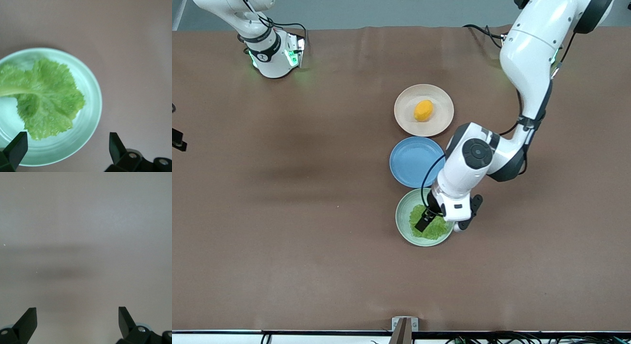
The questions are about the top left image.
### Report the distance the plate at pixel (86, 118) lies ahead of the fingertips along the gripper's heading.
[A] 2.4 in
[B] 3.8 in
B

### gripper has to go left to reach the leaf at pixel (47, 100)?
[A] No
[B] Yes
B

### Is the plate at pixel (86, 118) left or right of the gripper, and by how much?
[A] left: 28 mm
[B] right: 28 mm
B

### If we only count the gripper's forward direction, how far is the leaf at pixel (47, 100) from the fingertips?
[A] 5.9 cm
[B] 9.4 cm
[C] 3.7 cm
A

